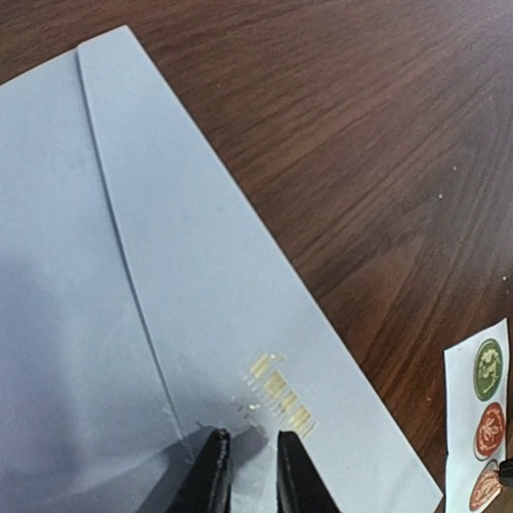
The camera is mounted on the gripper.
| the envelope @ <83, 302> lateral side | Left |
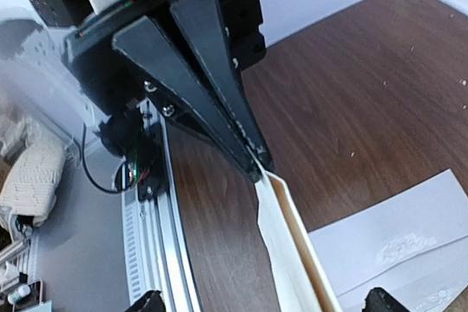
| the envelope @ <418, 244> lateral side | Right |
